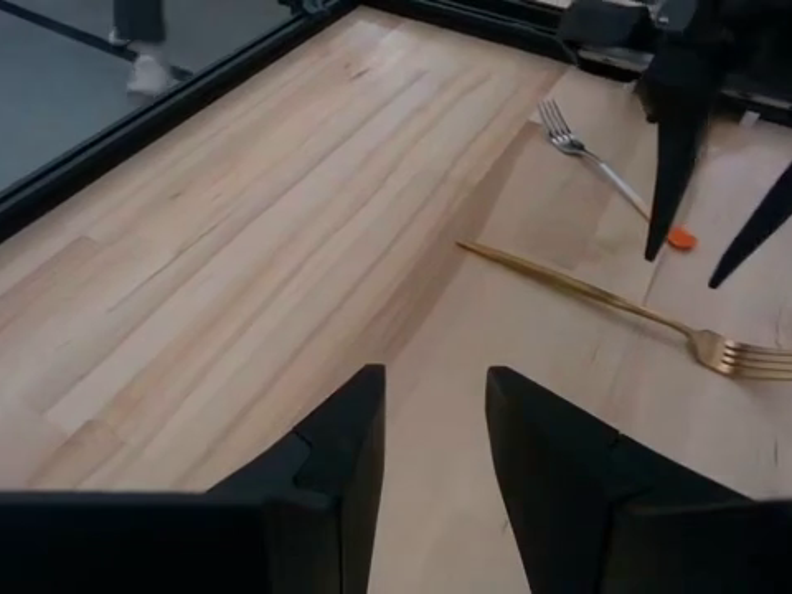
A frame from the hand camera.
If we only count the gripper's forward direction, how far is the gold fork from the fingertips? Reply in plain English. Answer: The along-axis distance from the fingertips to the gold fork works out to 0.185 m.
For alignment with the gold fork, what lateral step should the arm take? Reply in plain English. Answer: The left/right displacement of the gold fork relative to the tool tip is 0.193 m to the right.
